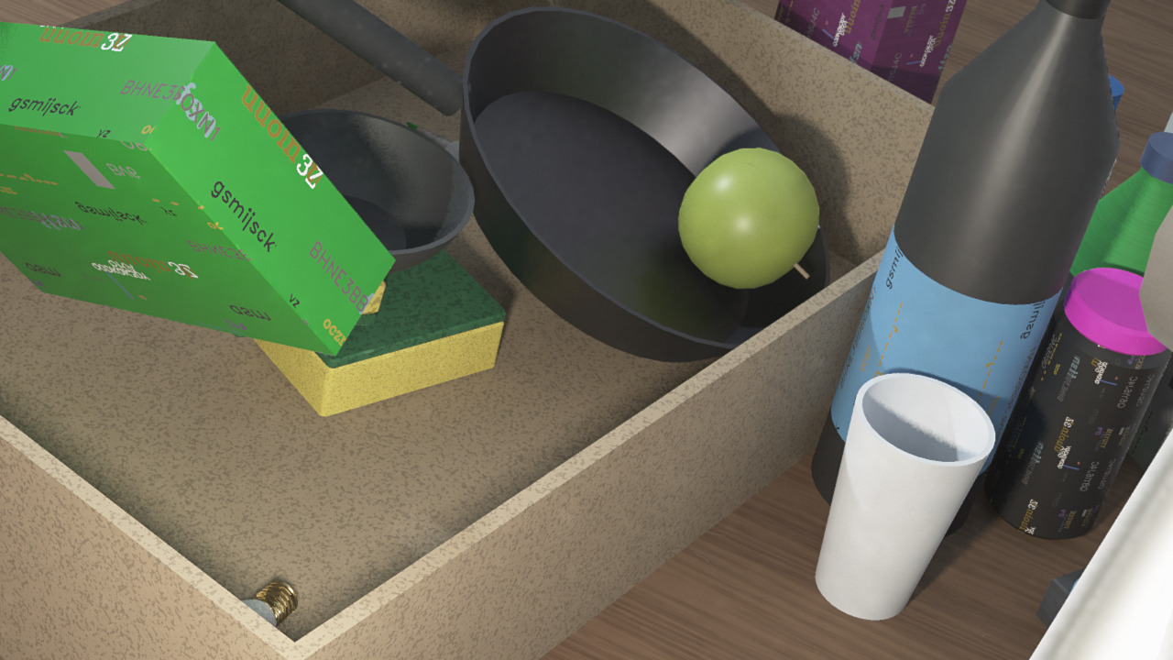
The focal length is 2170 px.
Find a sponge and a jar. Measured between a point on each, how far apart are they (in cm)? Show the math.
Sponge: at (402, 341), depth ≈ 110.8 cm
Jar: at (1077, 409), depth ≈ 109.8 cm
Gap across the image ≈ 34.3 cm
Depth gap = 110.8 − 109.8 = 1.0 cm
Total distance = √(gap across the image² + depth gap²) = √(34.3² + 1.0²) = 34.3 cm
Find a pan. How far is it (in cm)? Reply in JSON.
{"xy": [590, 170], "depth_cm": 122.2}
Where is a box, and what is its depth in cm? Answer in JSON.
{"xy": [172, 191], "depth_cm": 87.7}
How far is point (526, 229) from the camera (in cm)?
108.9
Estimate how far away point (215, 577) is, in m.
1.000
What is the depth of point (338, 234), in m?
0.938
